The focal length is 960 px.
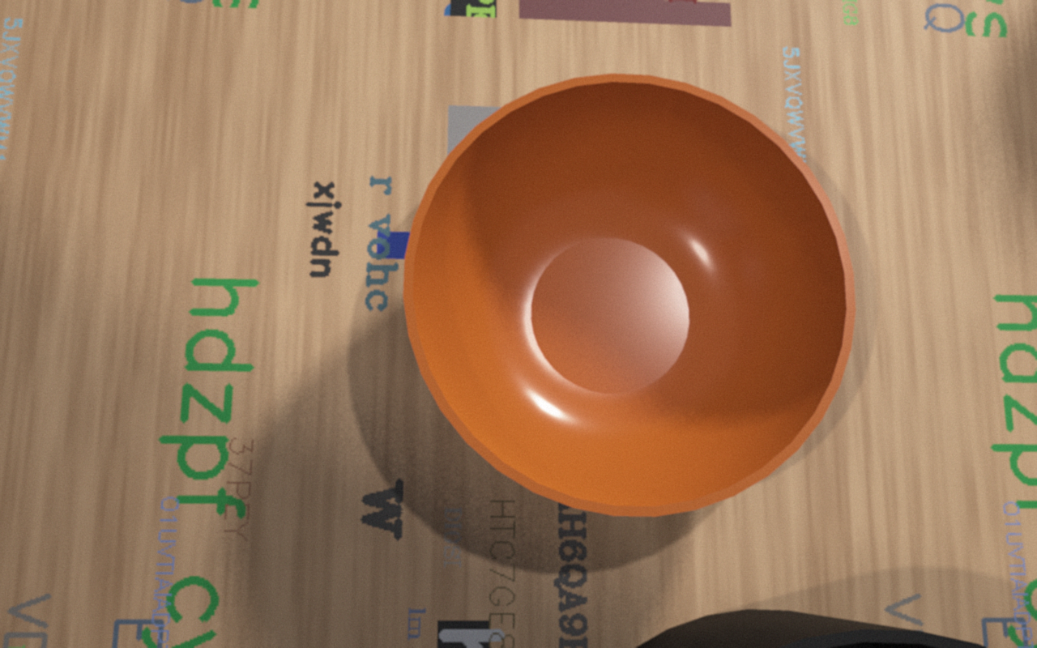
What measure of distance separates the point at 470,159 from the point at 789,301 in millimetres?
118

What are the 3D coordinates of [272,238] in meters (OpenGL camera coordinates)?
(-0.088, 0.031, -0.345)

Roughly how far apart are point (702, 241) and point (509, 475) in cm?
11.9

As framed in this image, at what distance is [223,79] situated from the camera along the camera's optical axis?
1.170 feet

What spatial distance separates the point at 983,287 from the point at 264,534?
0.28 meters

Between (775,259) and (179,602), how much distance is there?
0.758 feet

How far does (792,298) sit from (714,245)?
0.116ft

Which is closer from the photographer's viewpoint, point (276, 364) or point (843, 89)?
point (276, 364)

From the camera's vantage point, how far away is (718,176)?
0.34 meters

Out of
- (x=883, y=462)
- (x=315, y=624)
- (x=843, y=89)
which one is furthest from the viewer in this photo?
(x=843, y=89)

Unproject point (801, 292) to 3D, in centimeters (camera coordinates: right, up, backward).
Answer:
(9.5, 1.1, -32.4)

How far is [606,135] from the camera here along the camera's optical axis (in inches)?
13.18

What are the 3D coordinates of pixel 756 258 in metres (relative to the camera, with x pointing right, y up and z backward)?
(0.083, 0.023, -0.337)

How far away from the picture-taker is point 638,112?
1.075ft

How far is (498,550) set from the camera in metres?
0.33

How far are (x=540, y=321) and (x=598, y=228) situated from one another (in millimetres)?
41

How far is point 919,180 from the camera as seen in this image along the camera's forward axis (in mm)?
367

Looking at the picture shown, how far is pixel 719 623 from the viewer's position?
0.989 ft

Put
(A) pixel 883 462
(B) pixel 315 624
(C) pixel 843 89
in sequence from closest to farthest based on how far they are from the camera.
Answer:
(B) pixel 315 624 → (A) pixel 883 462 → (C) pixel 843 89

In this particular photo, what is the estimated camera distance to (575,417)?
1.093 ft

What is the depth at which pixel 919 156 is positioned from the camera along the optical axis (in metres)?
0.37

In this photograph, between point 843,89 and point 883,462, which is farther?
point 843,89

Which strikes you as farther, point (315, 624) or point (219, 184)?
point (219, 184)
